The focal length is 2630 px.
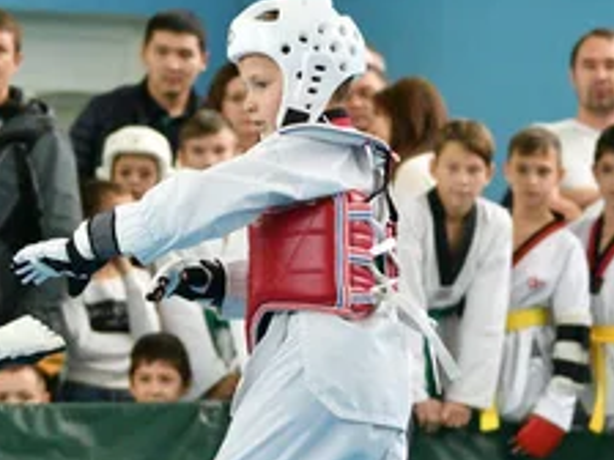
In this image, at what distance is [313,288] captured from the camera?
5.92 m

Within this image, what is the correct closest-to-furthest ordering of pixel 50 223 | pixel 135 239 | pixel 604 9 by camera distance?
pixel 135 239
pixel 50 223
pixel 604 9

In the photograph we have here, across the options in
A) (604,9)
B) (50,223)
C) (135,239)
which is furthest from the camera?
(604,9)

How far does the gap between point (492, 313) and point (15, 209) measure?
63.9 inches

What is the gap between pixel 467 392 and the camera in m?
8.77

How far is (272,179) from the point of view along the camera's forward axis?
581 centimetres

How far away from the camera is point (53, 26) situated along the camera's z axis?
1708cm

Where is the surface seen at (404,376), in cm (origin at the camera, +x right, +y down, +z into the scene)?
(22, 34, 604)

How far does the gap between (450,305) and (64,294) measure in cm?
130

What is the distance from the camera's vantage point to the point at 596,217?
9438mm

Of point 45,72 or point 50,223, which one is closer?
point 50,223

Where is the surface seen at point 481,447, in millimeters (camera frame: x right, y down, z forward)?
(595, 746, 9074)

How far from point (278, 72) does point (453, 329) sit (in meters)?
2.85

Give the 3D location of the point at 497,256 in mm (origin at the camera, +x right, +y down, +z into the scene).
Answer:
(619, 85, 8642)

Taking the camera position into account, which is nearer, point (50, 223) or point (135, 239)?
point (135, 239)

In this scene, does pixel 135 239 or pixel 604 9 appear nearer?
pixel 135 239

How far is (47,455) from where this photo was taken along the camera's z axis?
8675mm

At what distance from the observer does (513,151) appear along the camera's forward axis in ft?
30.3

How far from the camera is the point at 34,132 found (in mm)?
8851

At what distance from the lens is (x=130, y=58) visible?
1713cm

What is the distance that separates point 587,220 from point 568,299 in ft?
1.74

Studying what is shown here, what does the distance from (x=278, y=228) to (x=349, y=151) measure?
237 millimetres

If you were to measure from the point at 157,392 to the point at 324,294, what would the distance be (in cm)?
322
